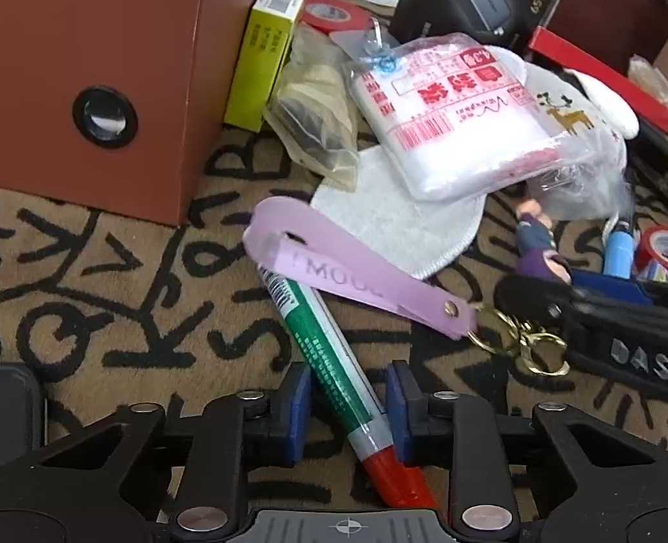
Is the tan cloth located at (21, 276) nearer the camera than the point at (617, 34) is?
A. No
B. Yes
B

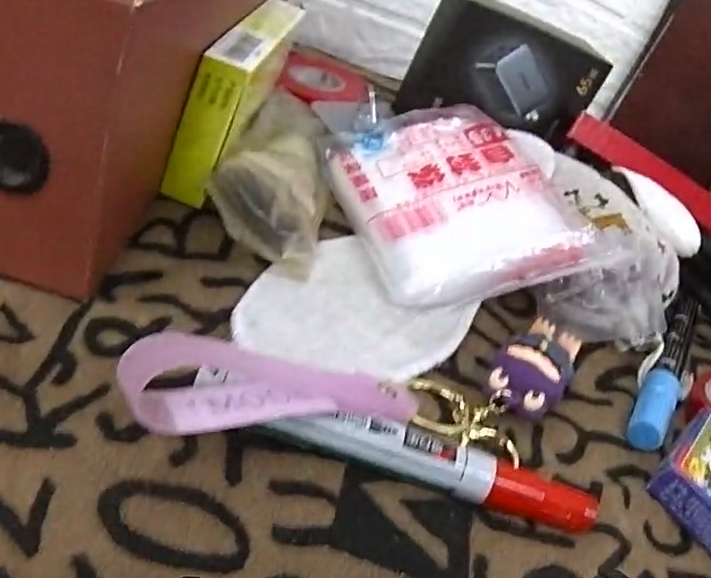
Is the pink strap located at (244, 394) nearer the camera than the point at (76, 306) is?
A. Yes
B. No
A

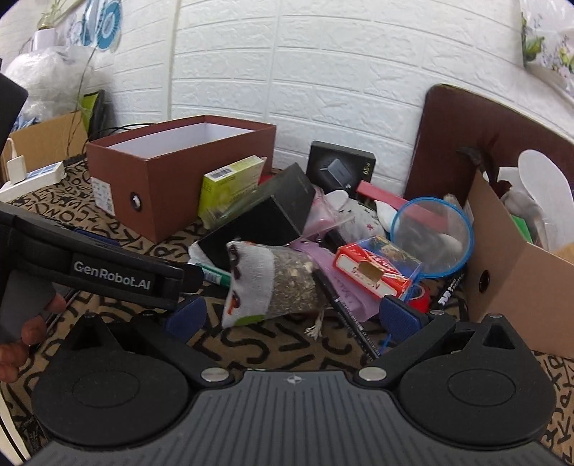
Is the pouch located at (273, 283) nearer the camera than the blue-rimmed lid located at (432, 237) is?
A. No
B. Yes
B

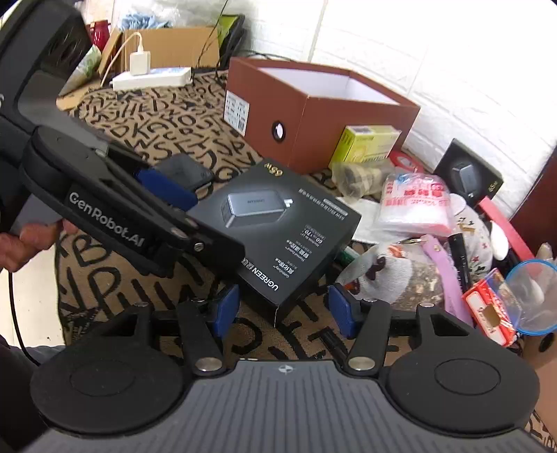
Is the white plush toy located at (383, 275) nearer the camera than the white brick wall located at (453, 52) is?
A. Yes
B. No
A

